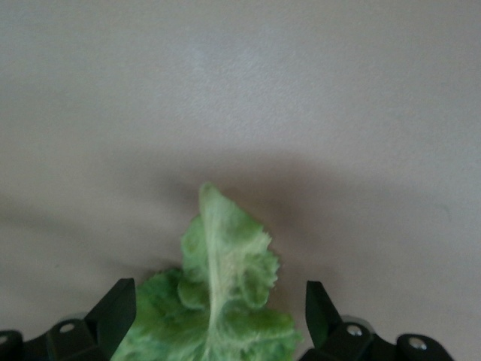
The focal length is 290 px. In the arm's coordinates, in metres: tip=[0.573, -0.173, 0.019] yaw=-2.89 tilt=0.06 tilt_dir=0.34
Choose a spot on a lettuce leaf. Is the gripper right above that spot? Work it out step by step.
Lettuce leaf: pixel (203, 311)
Spot straight below the gripper: (223, 287)
Gap right in the picture ~ -0.014 m
Gap up in the picture ~ -0.024 m
Picture right, in the arm's axes = (cos(yaw), sin(yaw)) = (cos(-2.89), sin(-2.89)) = (-0.969, -0.249)
Picture up, in the arm's axes = (-sin(yaw), cos(yaw)) = (0.249, -0.969)
Move = gap right * picture right + gap up * picture up = -0.014 * (-0.969, -0.249) + (-0.024) * (0.249, -0.969) = (0.008, 0.027) m
Target = tip + move = (0.573, -0.173) + (0.008, 0.027) = (0.581, -0.146) m
Length of the move = sqrt(0.008**2 + 0.027**2) = 0.028 m
Lined up (within 0.02 m)? 0.028 >= 0.02, so no
